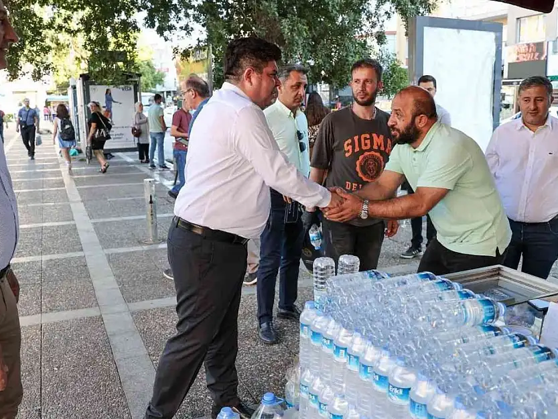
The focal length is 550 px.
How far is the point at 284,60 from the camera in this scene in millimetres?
12054

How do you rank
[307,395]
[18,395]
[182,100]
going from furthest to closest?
[182,100]
[18,395]
[307,395]

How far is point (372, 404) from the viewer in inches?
65.7

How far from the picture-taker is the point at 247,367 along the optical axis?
395cm

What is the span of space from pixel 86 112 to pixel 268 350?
48.1 feet

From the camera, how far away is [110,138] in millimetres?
16187

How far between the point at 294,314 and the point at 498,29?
5344 mm

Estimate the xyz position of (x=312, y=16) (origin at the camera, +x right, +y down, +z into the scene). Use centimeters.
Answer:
(76, -439, 1251)

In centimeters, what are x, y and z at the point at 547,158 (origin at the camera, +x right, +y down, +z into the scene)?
(191, -36, 390)

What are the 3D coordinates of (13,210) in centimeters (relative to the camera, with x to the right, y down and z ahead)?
(-107, 0, 221)

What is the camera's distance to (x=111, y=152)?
1814 cm

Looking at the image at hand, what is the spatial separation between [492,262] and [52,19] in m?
14.9

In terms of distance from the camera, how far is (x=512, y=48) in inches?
1483

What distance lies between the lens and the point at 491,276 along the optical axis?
2.83 m

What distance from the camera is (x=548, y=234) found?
388 centimetres

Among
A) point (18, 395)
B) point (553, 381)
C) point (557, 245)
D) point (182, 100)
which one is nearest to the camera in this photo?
point (553, 381)

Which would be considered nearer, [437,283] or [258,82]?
[437,283]

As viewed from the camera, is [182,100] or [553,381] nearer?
[553,381]

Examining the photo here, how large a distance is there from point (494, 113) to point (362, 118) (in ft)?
14.3

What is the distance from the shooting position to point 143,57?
2197 inches

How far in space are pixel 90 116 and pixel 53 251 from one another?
893cm

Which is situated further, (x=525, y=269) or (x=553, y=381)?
(x=525, y=269)

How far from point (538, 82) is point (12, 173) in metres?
14.6
